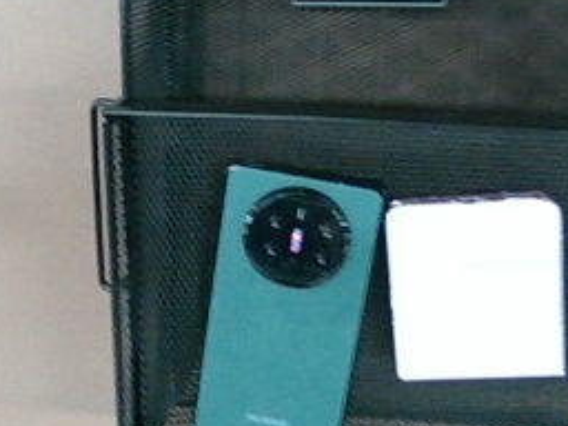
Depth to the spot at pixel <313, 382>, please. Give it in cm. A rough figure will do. 41 centimeters.
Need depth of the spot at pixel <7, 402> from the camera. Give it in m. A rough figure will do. 0.59 meters.
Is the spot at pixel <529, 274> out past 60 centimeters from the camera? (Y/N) N.
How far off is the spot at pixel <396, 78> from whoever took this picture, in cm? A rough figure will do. 49 centimeters.
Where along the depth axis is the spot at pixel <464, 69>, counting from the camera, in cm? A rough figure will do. 48 centimeters.
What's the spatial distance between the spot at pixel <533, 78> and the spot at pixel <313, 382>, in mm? 214 millimeters.
